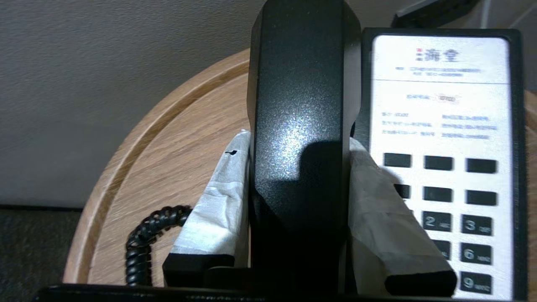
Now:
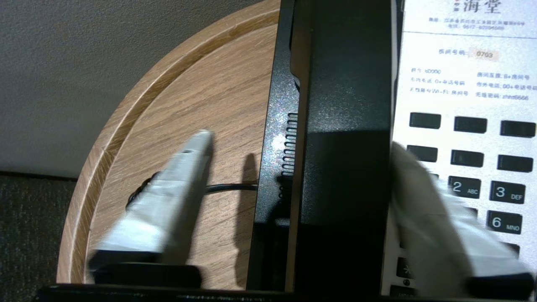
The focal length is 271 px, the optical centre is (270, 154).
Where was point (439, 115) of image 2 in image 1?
[409, 155]
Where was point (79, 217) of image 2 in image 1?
[80, 256]
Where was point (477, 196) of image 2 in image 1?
[449, 229]
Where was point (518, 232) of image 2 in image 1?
[490, 263]
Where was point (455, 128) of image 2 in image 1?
[425, 166]
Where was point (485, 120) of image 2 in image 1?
[451, 158]
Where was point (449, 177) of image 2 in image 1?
[423, 212]
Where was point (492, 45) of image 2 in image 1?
[453, 90]
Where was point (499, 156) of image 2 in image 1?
[466, 191]
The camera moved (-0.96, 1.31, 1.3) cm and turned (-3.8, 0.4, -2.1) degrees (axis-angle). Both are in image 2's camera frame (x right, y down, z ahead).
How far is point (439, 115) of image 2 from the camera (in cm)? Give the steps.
Match in image 1: (409, 155)
Lens distortion: small
Corrected for the turn = (409, 155) rotated by (3.8, -0.4, 2.1) degrees = (407, 142)
Parallax in x = 407 - 439 = -32 px
Pixels from centre = 407 - 270 = 137 px
Depth = (focal length · move right - pixels from centre · move ahead) / parallax = (271 · (-0.96) - 137 · 1.3) / (-32) = (-260.16 - 178.1) / (-32) = -438.26 / (-32) = 13.7 cm
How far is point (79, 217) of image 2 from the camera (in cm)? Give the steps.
Match in image 1: (80, 256)
Lens distortion: small
Corrected for the turn = (80, 256) rotated by (3.8, -0.4, 2.1) degrees = (78, 230)
Parallax in y = 230 - 217 = 13 px
Pixels from centre = 230 - 154 = 76 px
Depth = (focal length · move down - pixels from centre · move ahead) / parallax = (271 · 1.31 - 76 · 1.3) / 13 = (355.01 - 98.8) / 13 = 256.21 / 13 = 19.7 cm
